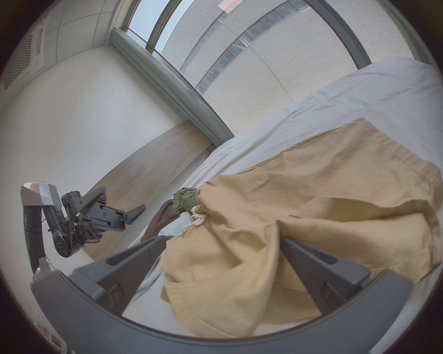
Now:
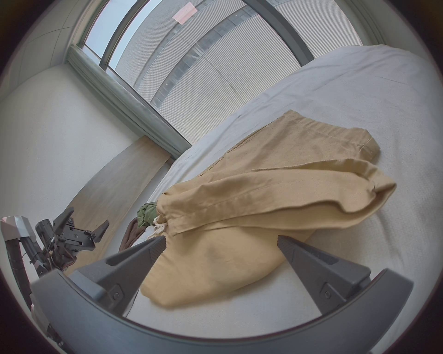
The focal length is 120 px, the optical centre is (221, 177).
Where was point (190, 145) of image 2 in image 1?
[233, 135]
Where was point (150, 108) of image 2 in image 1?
[196, 93]
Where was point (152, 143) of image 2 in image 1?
[195, 128]
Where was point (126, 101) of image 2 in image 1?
[173, 85]
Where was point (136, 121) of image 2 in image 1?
[181, 105]
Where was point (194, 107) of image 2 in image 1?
[242, 96]
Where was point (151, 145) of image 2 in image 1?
[193, 130]
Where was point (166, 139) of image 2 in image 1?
[210, 126]
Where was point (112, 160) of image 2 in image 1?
[154, 140]
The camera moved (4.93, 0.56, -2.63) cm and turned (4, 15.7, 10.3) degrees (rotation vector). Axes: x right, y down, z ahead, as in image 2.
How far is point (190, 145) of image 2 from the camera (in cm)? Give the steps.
In image 1: (233, 135)
Lens distortion: small
Without the rotation = (233, 135) rotated by (-4, -15.7, -10.3) degrees = (193, 145)
Disparity in x = 193 - 190 = 3 px, too small to triangulate
Depth ≈ 123.6 cm
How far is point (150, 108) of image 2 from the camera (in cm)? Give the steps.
In image 1: (196, 93)
Lens distortion: too large to triangulate
Depth ≈ 103.0 cm
